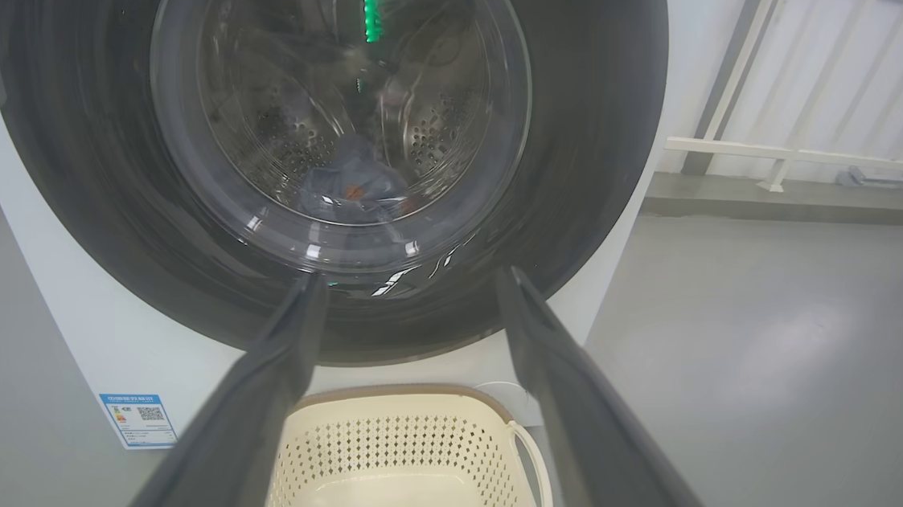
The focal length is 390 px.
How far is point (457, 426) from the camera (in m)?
0.521
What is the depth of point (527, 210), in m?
0.371
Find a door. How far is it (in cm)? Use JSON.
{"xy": [593, 170], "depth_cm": 32.9}
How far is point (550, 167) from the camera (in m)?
0.346
